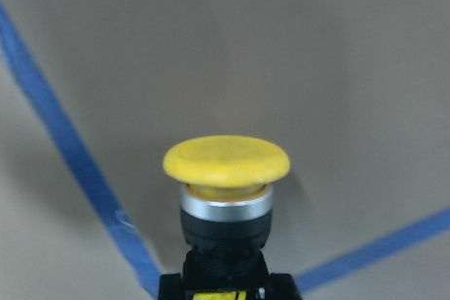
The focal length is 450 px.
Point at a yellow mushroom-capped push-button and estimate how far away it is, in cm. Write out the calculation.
Pixel: (225, 160)
Opposite edges: (163, 162), (289, 162)
Apparent size = 289 - 163 = 126 px
True size: about 4.1 cm
Distance = focal length * true size / apparent size = 450 * 4.1 / 126 = 14.6 cm
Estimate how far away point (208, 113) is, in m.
0.18
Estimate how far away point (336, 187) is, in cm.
19.7
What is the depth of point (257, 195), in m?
0.14
